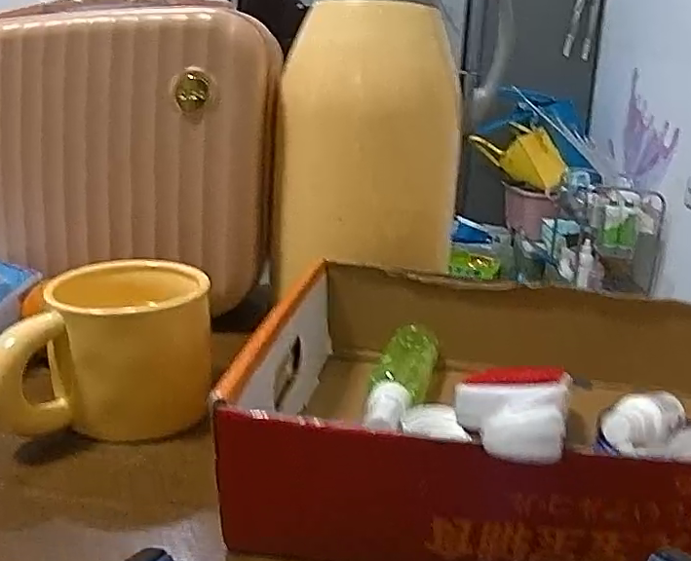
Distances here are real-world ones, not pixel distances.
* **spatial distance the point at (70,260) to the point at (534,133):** 2365 mm.
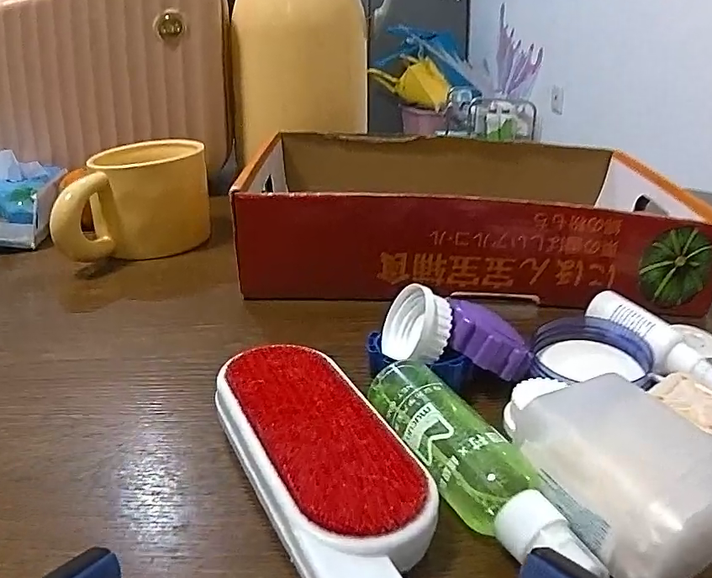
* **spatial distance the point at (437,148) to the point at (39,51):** 397 mm.
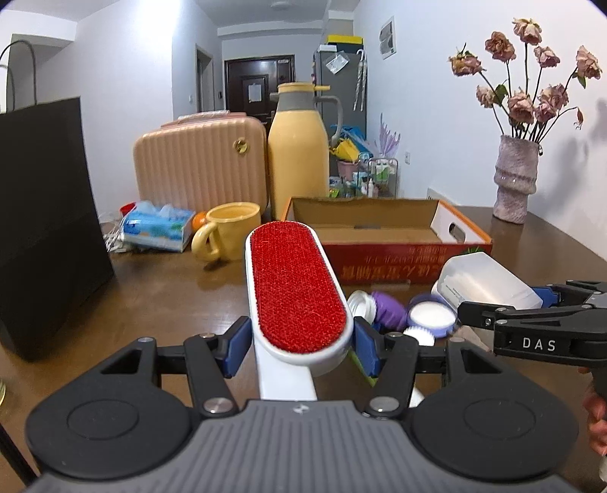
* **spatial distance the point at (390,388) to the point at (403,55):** 2282 mm.
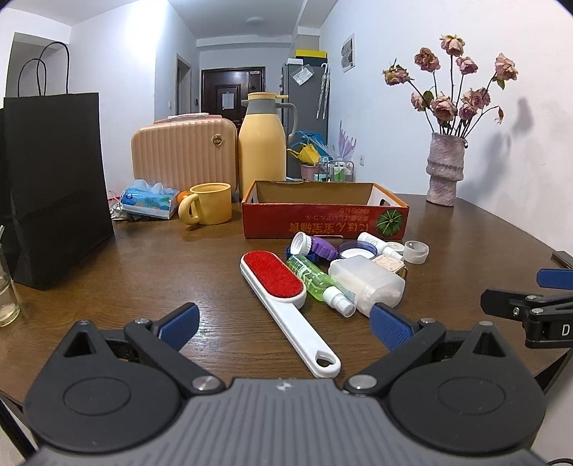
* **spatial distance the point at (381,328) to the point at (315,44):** 4170 mm.
